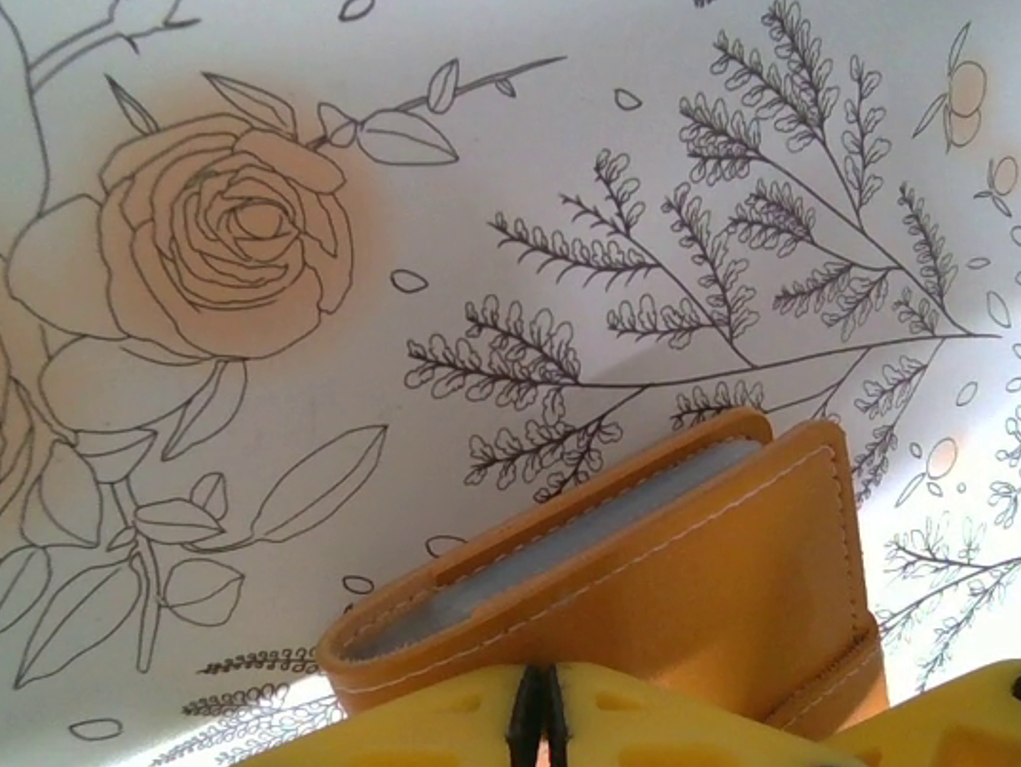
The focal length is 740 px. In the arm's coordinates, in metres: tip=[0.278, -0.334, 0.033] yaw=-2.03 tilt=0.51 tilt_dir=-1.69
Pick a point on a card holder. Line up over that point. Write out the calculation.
Card holder: at (697, 572)
Spot straight below the gripper: (479, 624)
Gap right in the picture ≈ 0.022 m
Gap up in the picture ≈ 0.013 m
Picture right, in the arm's axes = (cos(yaw), sin(yaw)) = (cos(-2.03), sin(-2.03)) = (-0.443, -0.896)
Picture up, in the arm's axes = (-sin(yaw), cos(yaw)) = (0.896, -0.443)
Move = gap right × picture right + gap up × picture up = 0.022 × (-0.443, -0.896) + 0.013 × (0.896, -0.443) = (0.002, -0.025) m
New position = tip + move = (0.278, -0.334) + (0.002, -0.025) = (0.280, -0.359) m
Distance to move = √(0.002² + (-0.025)²) = 0.025 m
Already lined up (within 0.02 m)? 0.025 ≥ 0.02, so no
